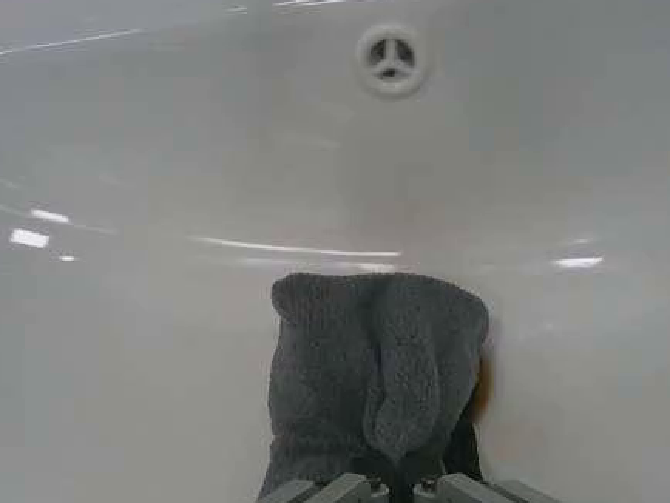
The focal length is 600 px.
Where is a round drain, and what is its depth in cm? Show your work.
Pixel: (392, 65)
Edges: (392, 25), (392, 96)
Span in the image = 96 - 25 = 71 px
True span ≈ 2.7 cm
Depth = focal length * true span / span in the image = 600 * 2.7 / 71 = 22.8 cm
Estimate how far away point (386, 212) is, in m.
0.29
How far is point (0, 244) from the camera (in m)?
0.29
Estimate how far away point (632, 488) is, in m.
0.23
